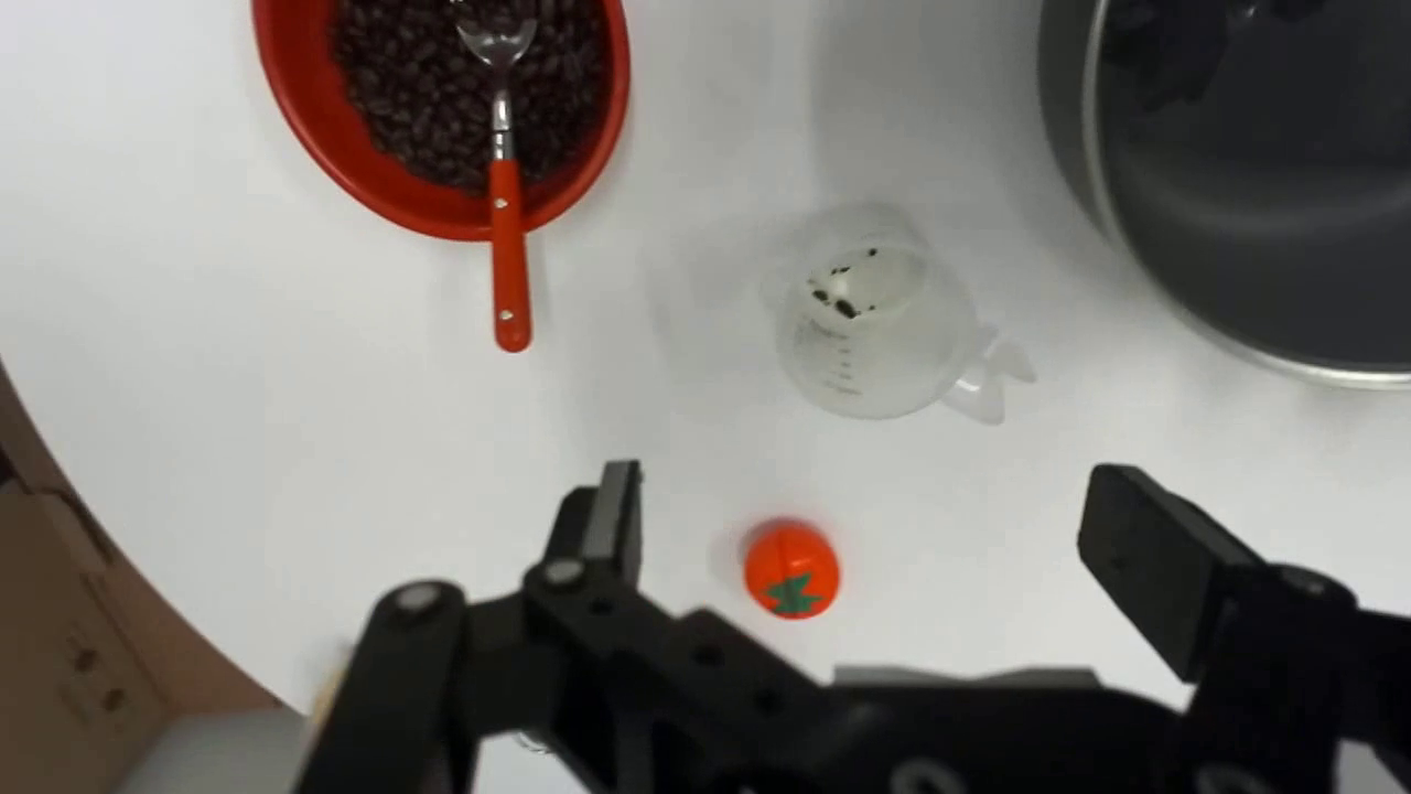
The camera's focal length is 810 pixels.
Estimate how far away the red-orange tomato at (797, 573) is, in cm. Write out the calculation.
Real size ≈ 6.0 cm
Edges: (753, 543), (833, 597)
Size in pixels = √((833 - 753)² + (597 - 543)²) = 97 px
Distance = focal length × real size / size in pixels = 810 × 6.0 / 97 = 50.1 cm
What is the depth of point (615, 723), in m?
0.100
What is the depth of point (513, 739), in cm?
65.9
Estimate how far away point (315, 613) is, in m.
0.610
